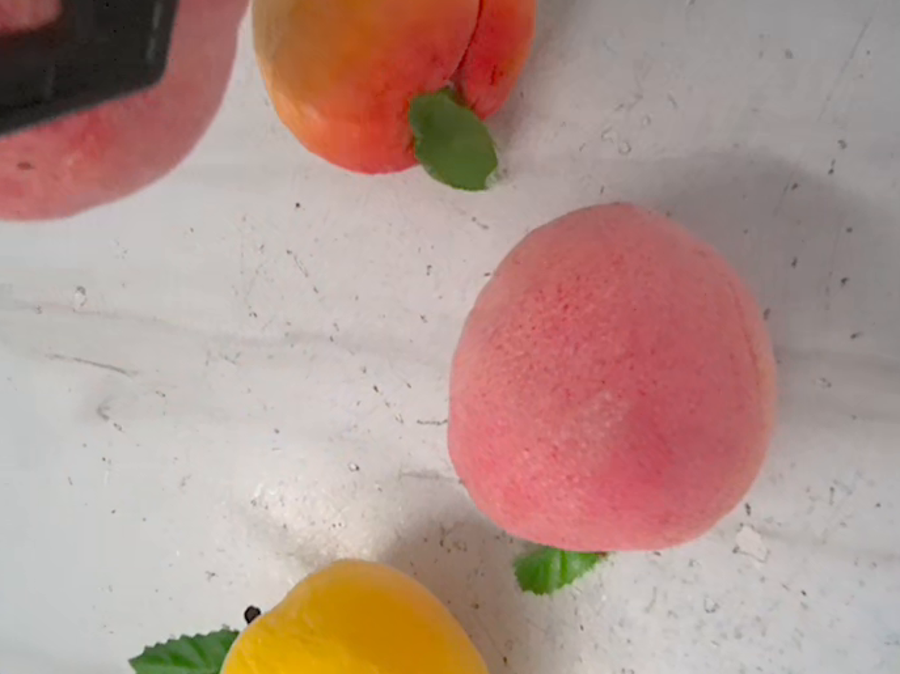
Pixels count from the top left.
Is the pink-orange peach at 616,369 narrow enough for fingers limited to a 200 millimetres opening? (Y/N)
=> Y
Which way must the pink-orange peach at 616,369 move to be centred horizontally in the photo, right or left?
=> left
